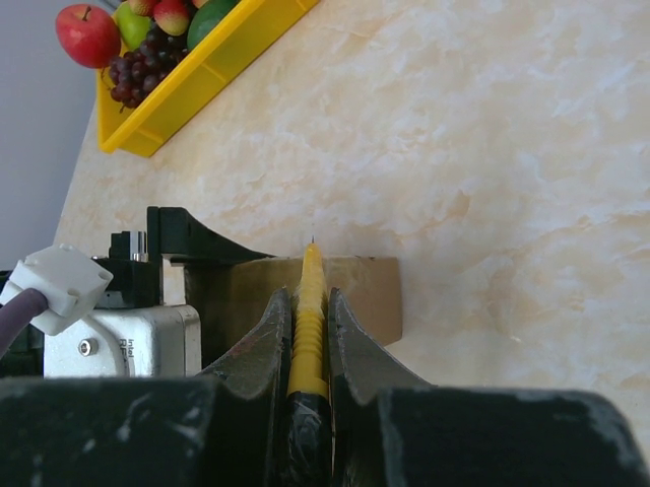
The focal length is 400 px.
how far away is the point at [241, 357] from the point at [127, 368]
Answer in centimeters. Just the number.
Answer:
5.5
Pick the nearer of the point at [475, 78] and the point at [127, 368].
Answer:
point at [127, 368]
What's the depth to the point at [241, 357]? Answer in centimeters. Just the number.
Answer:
8.8
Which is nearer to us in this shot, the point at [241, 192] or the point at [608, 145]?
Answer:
point at [608, 145]
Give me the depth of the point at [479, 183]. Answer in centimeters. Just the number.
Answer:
28.4
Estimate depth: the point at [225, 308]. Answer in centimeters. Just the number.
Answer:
24.3
